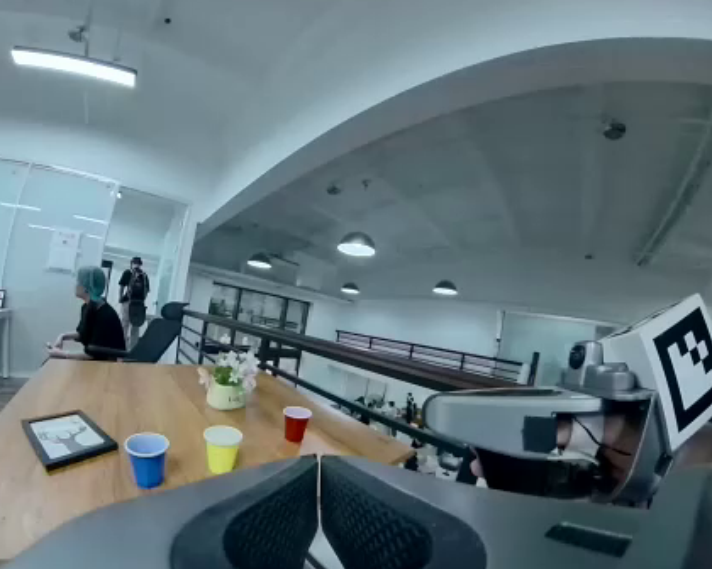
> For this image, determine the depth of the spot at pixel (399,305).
6.23 meters
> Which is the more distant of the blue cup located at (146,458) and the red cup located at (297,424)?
the red cup
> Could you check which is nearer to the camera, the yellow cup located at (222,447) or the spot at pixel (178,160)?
the yellow cup located at (222,447)
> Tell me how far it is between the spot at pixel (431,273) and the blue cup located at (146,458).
5.96 meters
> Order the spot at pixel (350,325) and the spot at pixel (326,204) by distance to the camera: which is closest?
the spot at pixel (326,204)
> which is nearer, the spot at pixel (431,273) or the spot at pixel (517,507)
the spot at pixel (517,507)
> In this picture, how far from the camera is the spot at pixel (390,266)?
6.08 meters
